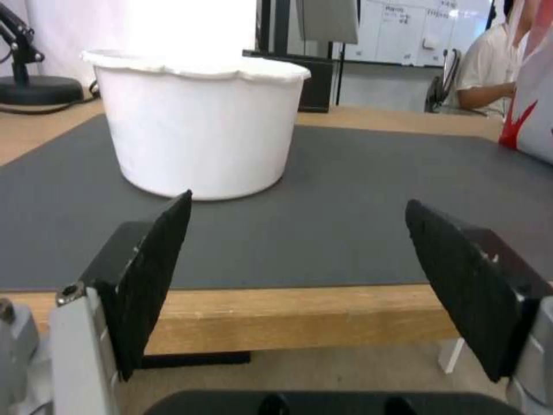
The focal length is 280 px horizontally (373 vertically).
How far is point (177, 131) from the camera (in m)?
0.24
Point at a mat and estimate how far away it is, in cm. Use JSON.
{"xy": [345, 202], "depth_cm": 30.4}
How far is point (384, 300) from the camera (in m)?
0.19
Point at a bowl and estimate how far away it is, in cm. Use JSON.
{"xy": [199, 123], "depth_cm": 24.1}
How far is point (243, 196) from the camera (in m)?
0.30
